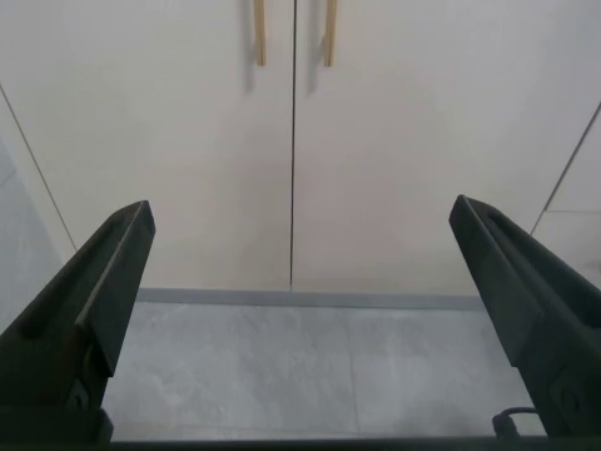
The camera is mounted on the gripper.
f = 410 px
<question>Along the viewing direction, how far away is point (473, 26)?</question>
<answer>Approx. 48.8 cm</answer>
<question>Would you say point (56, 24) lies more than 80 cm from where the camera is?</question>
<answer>Nope</answer>
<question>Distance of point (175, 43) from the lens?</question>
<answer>Approx. 49.0 cm</answer>
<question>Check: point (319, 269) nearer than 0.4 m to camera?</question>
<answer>Nope</answer>
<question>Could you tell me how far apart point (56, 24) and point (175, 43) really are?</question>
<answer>Approx. 14.5 cm</answer>
